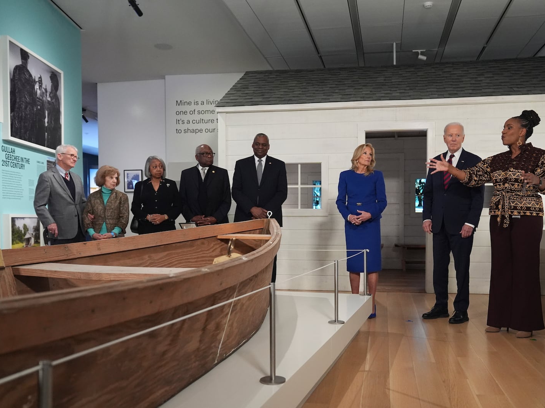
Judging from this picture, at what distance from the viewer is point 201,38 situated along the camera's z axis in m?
7.18

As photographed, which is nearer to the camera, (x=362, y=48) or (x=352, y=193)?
(x=352, y=193)

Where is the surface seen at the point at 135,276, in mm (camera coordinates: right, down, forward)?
(-571, 301, 1973)

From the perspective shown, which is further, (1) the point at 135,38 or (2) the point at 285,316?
(1) the point at 135,38

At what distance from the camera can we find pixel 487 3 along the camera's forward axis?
5.32 m

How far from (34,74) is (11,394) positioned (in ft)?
17.1

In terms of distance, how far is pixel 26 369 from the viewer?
1063 millimetres

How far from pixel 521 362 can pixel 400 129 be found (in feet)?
12.2

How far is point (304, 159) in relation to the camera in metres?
6.41

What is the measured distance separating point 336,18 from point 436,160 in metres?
2.80

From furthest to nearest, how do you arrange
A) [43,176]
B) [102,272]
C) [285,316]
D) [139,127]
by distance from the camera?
[139,127] > [43,176] > [285,316] > [102,272]

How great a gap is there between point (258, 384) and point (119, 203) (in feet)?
11.4

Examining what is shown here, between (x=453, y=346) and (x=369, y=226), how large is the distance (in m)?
1.29

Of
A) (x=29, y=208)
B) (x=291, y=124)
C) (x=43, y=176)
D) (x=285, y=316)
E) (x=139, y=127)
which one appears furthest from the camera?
(x=139, y=127)

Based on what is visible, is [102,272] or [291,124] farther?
[291,124]

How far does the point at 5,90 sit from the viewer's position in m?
4.83

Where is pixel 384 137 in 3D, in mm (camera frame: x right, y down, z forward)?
(2269, -1347, 9521)

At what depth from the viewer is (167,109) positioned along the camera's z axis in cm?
862

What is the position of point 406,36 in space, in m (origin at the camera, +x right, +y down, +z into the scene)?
(1.79, -2.25, 6.31)

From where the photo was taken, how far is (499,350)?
3.30 meters

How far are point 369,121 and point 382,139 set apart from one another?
340 centimetres

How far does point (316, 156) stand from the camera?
639 centimetres

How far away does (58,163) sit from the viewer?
435 centimetres
